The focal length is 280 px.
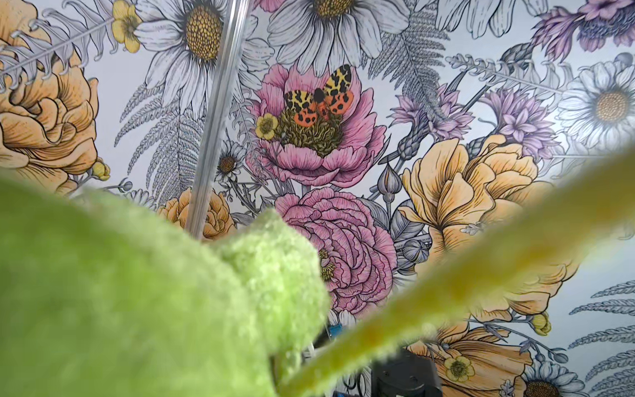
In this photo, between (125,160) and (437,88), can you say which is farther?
(437,88)

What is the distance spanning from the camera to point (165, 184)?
2.097ft

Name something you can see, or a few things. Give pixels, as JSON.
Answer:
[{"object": "blurred fuzzy green leaf", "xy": [63, 312]}]

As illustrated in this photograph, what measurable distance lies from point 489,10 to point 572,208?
0.604 metres

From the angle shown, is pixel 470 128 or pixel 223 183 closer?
pixel 470 128

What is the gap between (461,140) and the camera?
58.2 centimetres

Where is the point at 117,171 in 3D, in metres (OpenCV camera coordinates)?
(-0.389, -0.048, 0.500)

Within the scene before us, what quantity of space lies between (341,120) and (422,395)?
1.606ft

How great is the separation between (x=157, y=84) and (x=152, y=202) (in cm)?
25.2

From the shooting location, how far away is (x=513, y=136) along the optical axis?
1.830 feet

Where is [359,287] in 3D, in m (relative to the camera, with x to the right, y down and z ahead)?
(0.096, 0.207, 0.705)

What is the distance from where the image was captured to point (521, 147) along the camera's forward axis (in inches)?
21.95

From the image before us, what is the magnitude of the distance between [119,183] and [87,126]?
0.128 meters

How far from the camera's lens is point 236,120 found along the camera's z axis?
2.303 feet

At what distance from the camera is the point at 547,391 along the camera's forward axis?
63.5 cm

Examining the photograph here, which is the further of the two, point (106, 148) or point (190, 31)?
point (190, 31)

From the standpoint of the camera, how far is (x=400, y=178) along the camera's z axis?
629mm

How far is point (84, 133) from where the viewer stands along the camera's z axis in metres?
0.417
